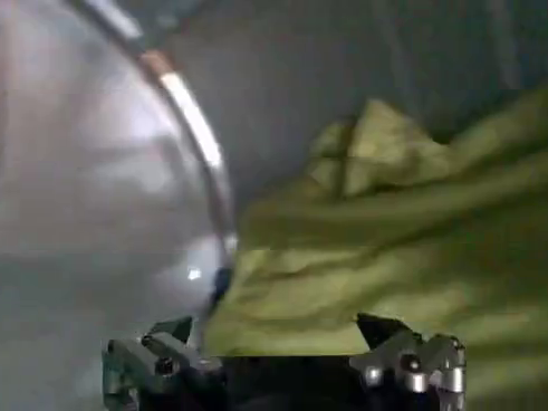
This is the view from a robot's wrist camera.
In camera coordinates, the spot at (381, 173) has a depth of 23.1 cm.
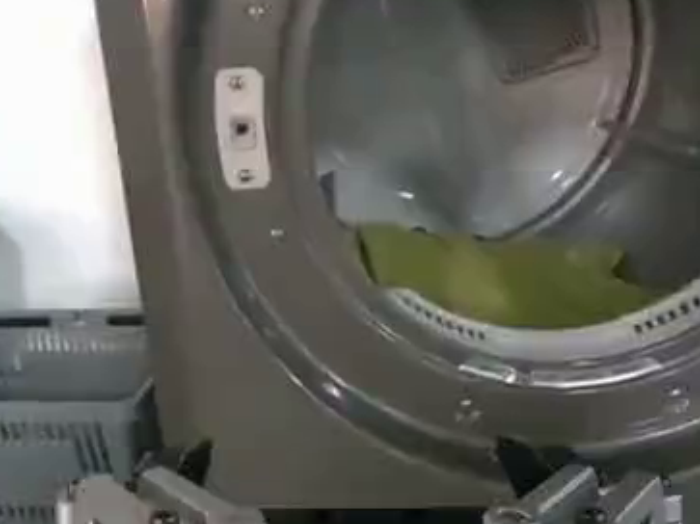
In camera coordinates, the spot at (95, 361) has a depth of 6.2 cm.
